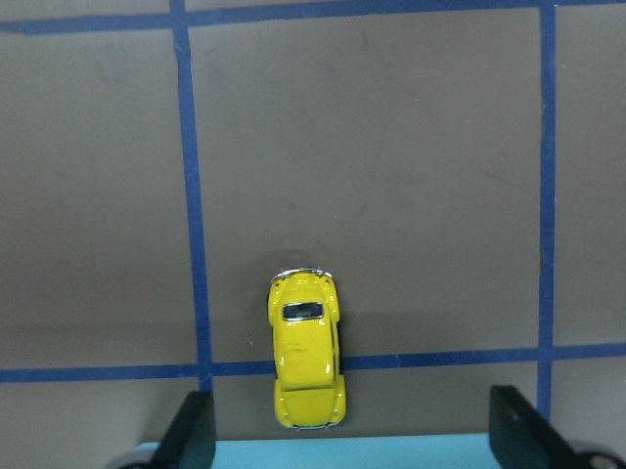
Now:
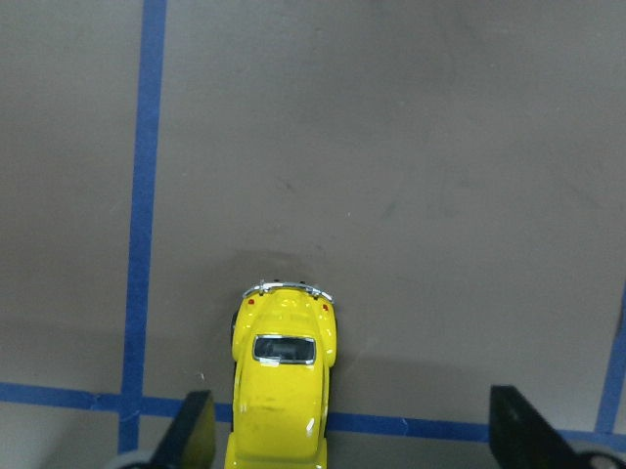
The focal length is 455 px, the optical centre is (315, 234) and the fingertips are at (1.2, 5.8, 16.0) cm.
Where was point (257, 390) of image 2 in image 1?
[288, 339]
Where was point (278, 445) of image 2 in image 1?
[307, 374]
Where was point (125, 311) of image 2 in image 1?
[193, 305]
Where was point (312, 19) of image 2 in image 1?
[289, 91]
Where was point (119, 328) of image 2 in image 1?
[191, 317]
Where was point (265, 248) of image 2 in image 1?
[281, 248]
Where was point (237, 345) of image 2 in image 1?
[271, 315]
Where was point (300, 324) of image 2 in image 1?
[311, 294]
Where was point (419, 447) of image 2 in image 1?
[411, 374]
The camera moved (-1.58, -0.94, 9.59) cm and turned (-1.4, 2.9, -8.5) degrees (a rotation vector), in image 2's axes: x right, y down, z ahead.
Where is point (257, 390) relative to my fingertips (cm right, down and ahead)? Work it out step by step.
Match in image 1: (288, 339)
Lens distortion: small
Corrected for the turn = (288, 339) rotated by (1.4, -2.9, 8.5) degrees = (251, 321)
Shift in y = 321 - 390 = -69 px
Pixels from centre = 321 - 234 = 87 px
Depth = (focal length · move down - pixels from centre · move ahead) / shift = (455 · (-0.94) - 87 · 9.59) / (-69) = (-427.7 - 834.33) / (-69) = -1262.03 / (-69) = 18.3 cm
Right of the camera = (x - centre x) · depth / focal length = (257 - 315) · 18.3 / 455 = -2.3 cm
Down from the camera = (y - centre y) · depth / focal length = (390 - 234) · 18.3 / 455 = 6.3 cm
From the fingertips = (right, down, depth) - fingertips = (-2.3, 6.3, 18.3) - (1.2, 5.8, 16.0) = (-3.5, 0.5, 2.3) cm
Would closing now pinch that exact spot? no
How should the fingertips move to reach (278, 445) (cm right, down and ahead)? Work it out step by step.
Match in image 1: (307, 374)
Lens distortion: small
Corrected for the turn = (307, 374) rotated by (1.4, -2.9, 8.5) degrees = (264, 358)
Shift in y = 358 - 445 = -87 px
Pixels from centre = 358 - 234 = 124 px
Depth = (focal length · move down - pixels from centre · move ahead) / shift = (455 · (-0.94) - 124 · 9.59) / (-87) = (-427.7 - 1189.16) / (-87) = -1616.86 / (-87) = 18.6 cm
Right of the camera = (x - centre x) · depth / focal length = (278 - 315) · 18.6 / 455 = -1.5 cm
Down from the camera = (y - centre y) · depth / focal length = (445 - 234) · 18.6 / 455 = 8.6 cm
From the fingertips = (right, down, depth) - fingertips = (-1.5, 8.6, 18.6) - (1.2, 5.8, 16.0) = (-2.7, 2.8, 2.6) cm
Would closing now pinch that exact spot? no
